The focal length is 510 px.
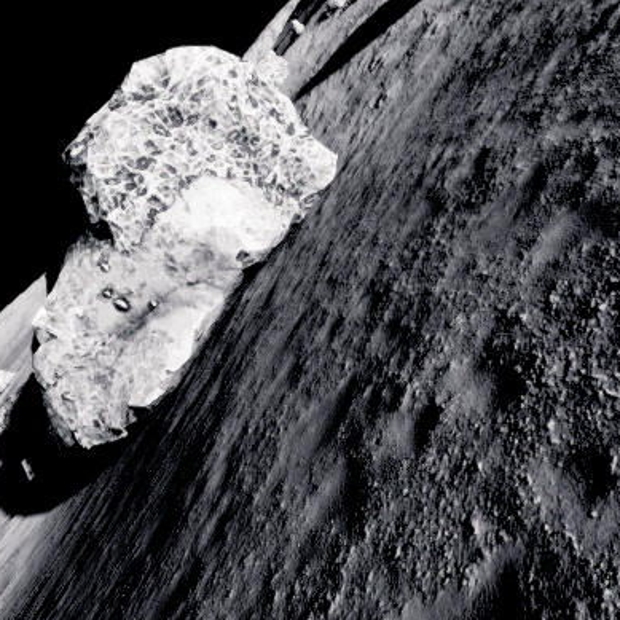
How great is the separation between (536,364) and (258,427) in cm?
572

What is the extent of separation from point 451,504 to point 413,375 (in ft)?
6.77

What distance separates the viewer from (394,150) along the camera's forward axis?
1458 cm

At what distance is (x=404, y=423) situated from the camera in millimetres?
6049

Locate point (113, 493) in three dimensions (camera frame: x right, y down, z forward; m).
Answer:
(-6.14, 5.68, 15.86)

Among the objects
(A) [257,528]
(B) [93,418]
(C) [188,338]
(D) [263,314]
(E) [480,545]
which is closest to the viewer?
(E) [480,545]

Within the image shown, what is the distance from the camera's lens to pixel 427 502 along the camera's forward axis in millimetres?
4934

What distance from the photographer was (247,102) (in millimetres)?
15795

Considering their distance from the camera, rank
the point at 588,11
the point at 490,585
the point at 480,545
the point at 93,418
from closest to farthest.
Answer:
the point at 490,585 < the point at 480,545 < the point at 588,11 < the point at 93,418

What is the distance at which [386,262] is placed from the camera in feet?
32.1

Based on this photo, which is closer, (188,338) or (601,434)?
(601,434)

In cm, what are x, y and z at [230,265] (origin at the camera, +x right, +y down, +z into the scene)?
(-245, -139, 1536)

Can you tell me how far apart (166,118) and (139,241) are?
3.81 meters

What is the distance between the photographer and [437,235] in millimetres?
8788

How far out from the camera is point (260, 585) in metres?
6.20

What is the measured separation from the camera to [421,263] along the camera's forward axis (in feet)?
28.0

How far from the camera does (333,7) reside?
135ft

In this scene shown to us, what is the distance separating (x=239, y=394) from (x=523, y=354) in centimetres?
754

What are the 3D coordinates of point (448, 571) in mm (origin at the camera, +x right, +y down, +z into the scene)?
(1108, 2099, 4257)

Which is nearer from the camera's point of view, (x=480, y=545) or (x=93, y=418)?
(x=480, y=545)

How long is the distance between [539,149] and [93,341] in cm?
1417

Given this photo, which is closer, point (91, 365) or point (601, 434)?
point (601, 434)

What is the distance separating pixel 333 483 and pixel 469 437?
2.02 m
